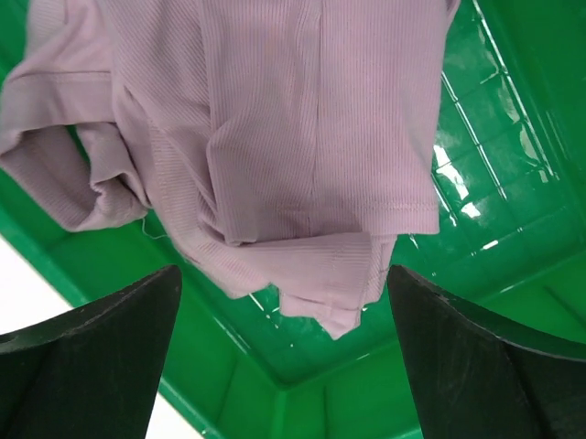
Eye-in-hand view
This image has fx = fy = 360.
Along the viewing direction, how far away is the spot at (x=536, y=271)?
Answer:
About 207 mm.
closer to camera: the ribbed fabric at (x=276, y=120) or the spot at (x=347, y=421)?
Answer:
The ribbed fabric at (x=276, y=120).
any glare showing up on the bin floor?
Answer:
Yes, there are bright reflections on the bin floor to the right of the cloth.
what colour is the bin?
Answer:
Green
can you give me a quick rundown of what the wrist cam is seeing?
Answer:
A crumpled piece of ribbed cloth is lying in a plastic bin, seen from above. Two dark gripper fingers come in from the bottom left and bottom right. There's a bright white surface outside the bin at the lower left.
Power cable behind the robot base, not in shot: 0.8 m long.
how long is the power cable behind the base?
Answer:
The power cable is 0.8 m long.
